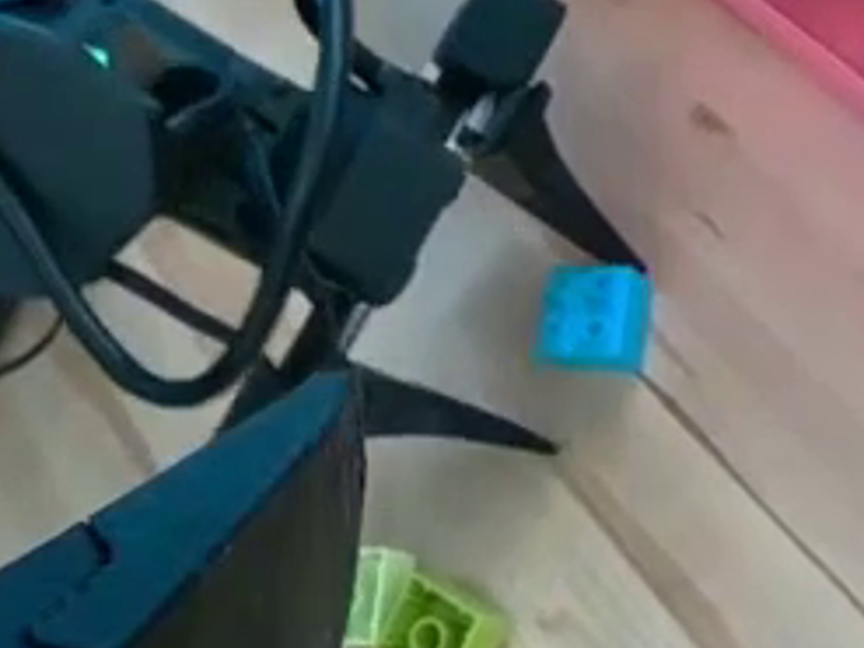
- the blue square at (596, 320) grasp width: 3.7 cm
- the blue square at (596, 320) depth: 38.5 cm
